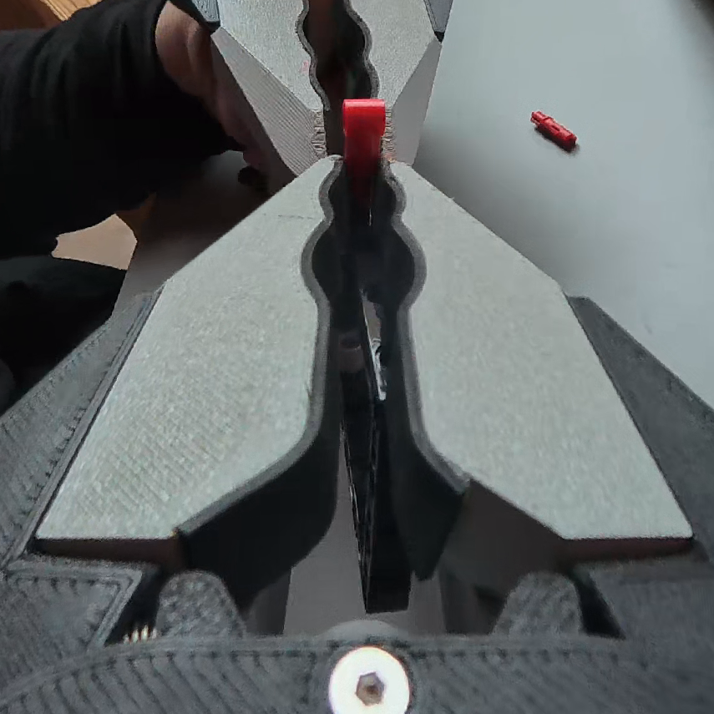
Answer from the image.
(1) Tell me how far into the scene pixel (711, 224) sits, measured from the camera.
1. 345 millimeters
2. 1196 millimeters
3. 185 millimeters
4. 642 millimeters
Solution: 3.
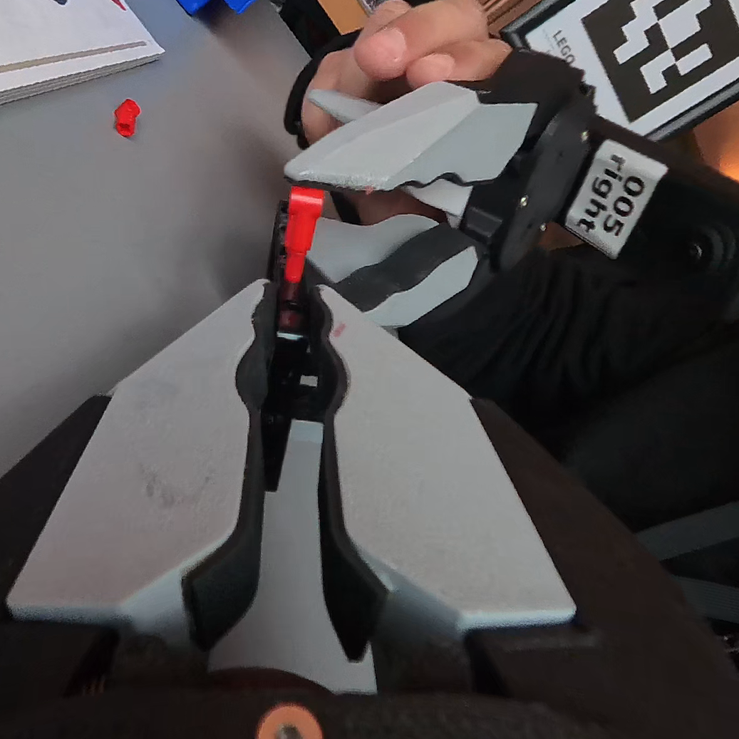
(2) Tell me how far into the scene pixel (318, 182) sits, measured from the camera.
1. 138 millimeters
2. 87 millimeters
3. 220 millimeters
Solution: 1.
